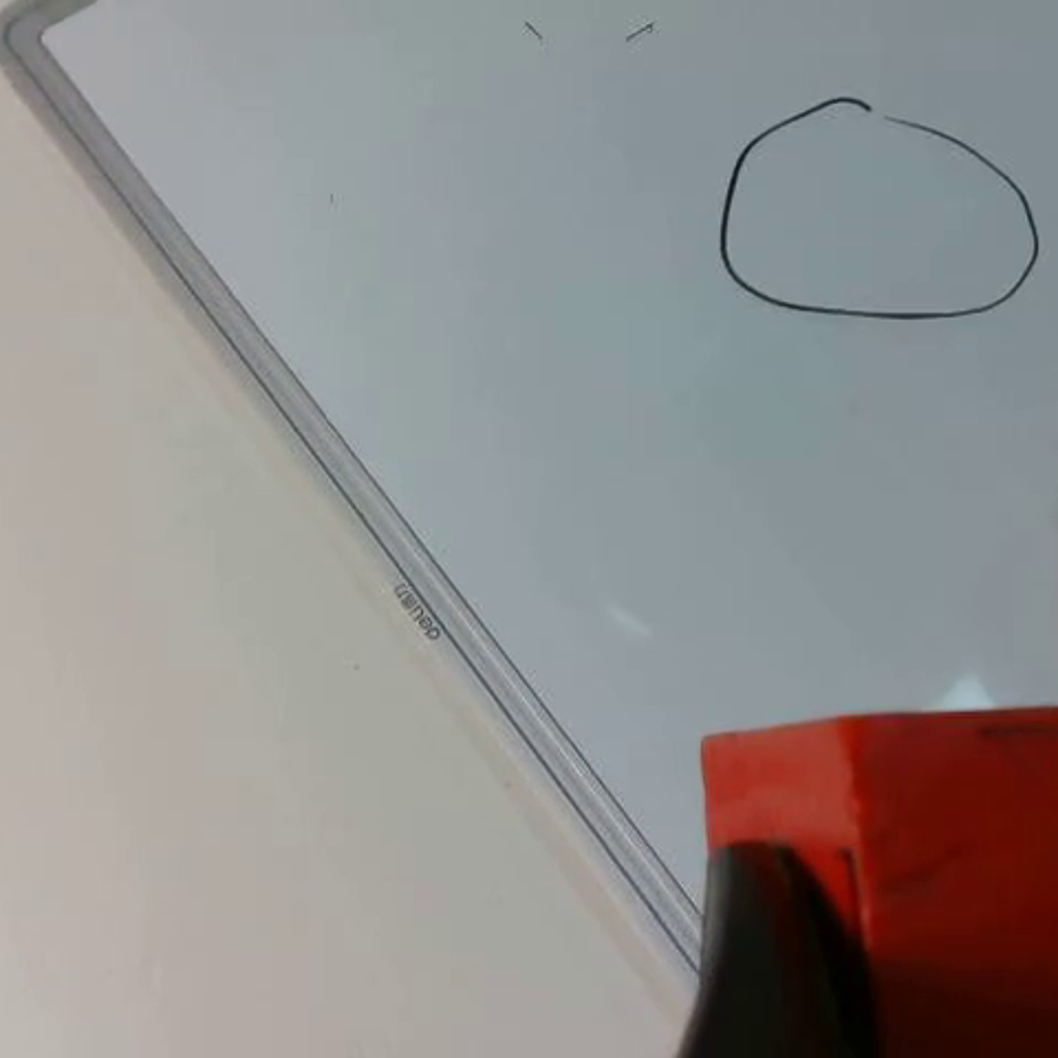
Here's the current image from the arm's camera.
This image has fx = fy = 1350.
Which sits closer to the camera, the circle seen at (x=878, y=210) or the red cube seen at (x=1032, y=860), in this frame?
=> the red cube
I'm about to grab the circle seen at (x=878, y=210). How wide is it?
=> 10.6cm
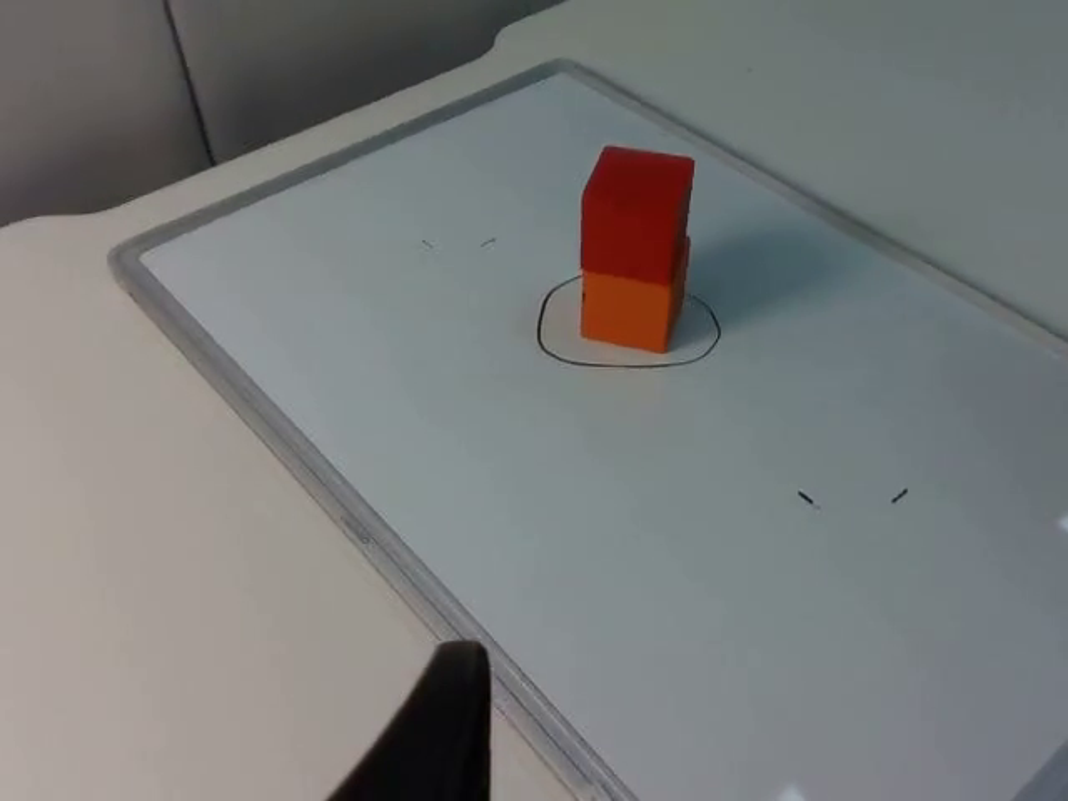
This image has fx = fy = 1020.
I'm about to grab the red cube seen at (x=636, y=214). How wide is it?
=> 5.4cm
